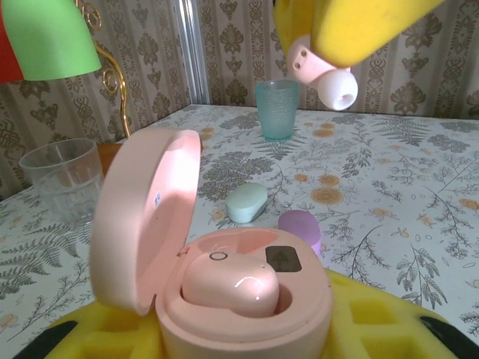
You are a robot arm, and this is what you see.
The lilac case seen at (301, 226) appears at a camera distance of 28.8 centimeters.
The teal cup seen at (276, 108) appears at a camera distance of 50.5 centimeters.
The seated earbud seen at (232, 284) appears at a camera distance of 5.7 centimeters.
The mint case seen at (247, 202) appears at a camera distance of 33.6 centimeters.
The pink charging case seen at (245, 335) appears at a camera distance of 4.9 centimeters.
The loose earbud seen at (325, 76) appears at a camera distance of 9.1 centimeters.
